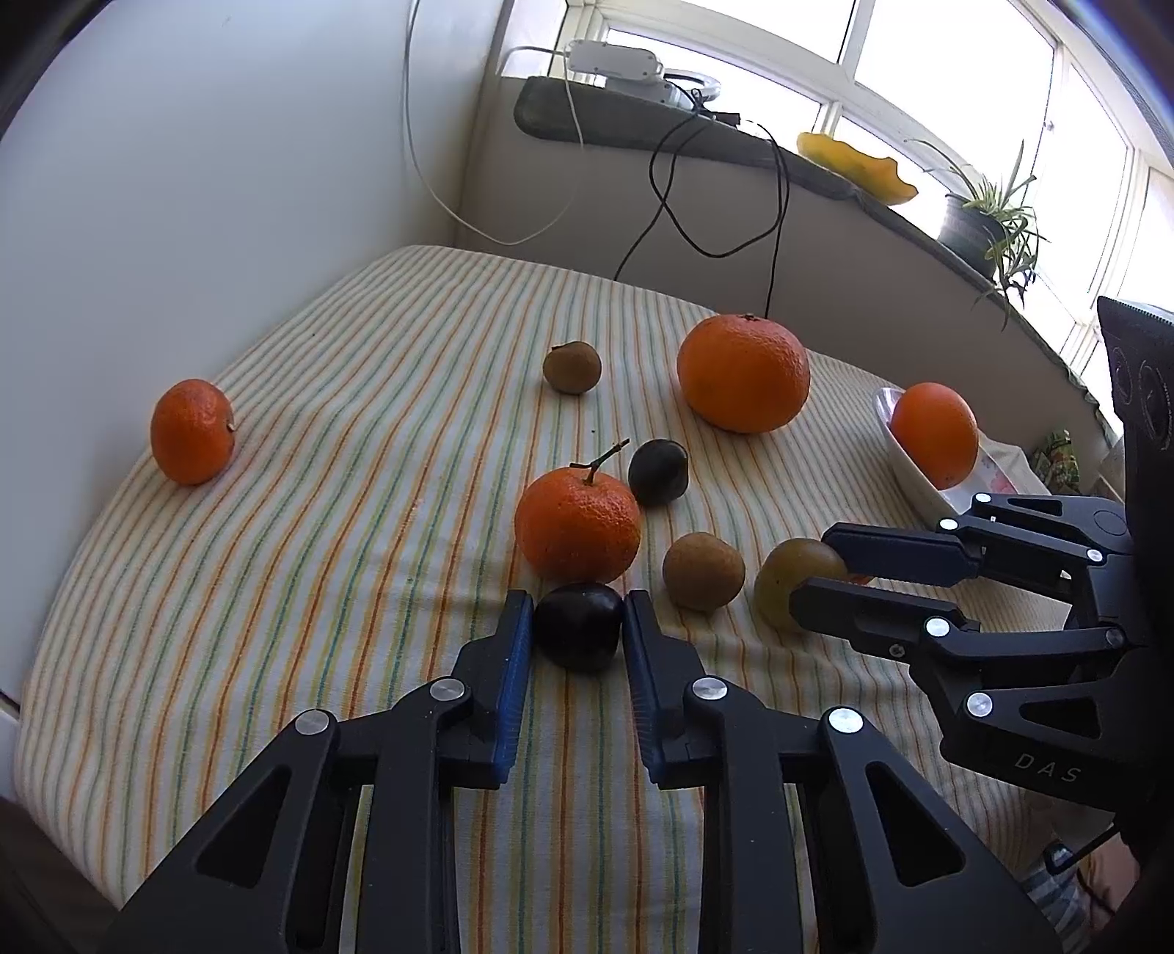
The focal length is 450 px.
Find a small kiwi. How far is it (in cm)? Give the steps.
Position in the image: (573, 366)
Edge pixels: (544, 378), (600, 359)
Size in the image = √((600 - 544)² + (378 - 359)²) = 59 px
Real size ≈ 2.8 cm
Distance from the camera = focal length · real size / size in the image = 450 · 2.8 / 59 = 21.4 cm
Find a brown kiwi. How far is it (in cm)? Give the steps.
Position in the image: (704, 571)
Edge pixels: (693, 611), (713, 534)
Size in the image = √((713 - 693)² + (611 - 534)²) = 80 px
Real size ≈ 2.5 cm
Distance from the camera = focal length · real size / size in the image = 450 · 2.5 / 80 = 14.1 cm
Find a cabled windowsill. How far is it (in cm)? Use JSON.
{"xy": [734, 158], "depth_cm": 39.5}
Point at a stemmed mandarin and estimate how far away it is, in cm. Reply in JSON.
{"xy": [577, 525], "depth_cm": 12.1}
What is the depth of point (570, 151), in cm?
41.2
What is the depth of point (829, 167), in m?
0.42
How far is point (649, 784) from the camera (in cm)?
9.5
